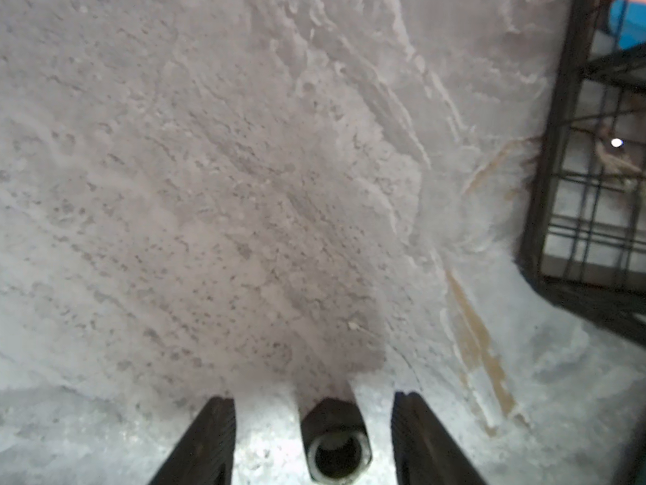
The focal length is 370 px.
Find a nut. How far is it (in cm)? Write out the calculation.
Location: (335, 440)
Endpoints: (305, 449), (367, 435)
Span in pixels = sqrt((367 - 305)^2 + (449 - 435)^2) = 64 px
Real span: about 1.7 cm
Distance = focal length * real span / span in pixels = 370 * 1.7 / 64 = 9.8 cm
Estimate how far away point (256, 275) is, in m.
0.100
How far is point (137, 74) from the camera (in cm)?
9.2
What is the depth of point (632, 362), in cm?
11.7
